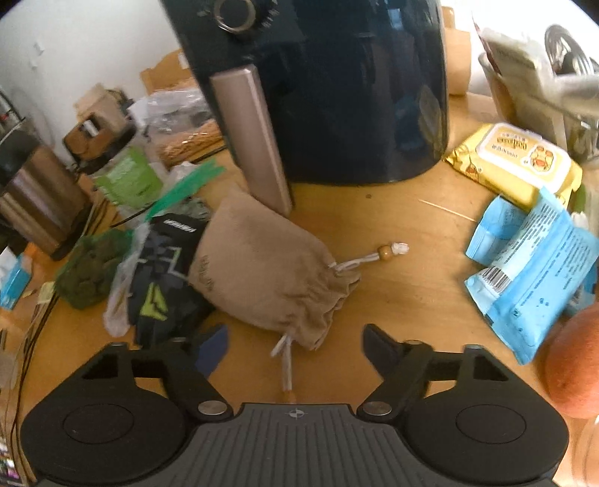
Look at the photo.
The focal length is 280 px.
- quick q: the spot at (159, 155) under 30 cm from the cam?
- No
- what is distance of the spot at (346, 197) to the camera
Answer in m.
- Somewhere near 0.263 m.
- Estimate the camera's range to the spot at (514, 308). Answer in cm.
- 14.1 cm.
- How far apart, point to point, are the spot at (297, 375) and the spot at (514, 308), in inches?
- It's about 6.2 in.
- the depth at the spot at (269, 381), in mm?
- 186 mm, roughly.
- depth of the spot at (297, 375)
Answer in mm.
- Estimated at 184 mm.
